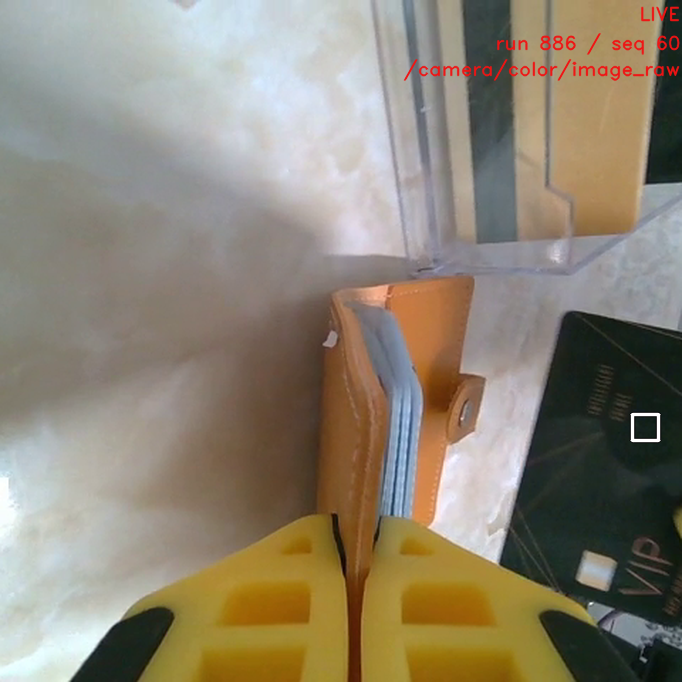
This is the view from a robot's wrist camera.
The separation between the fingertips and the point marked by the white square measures ten centimetres.
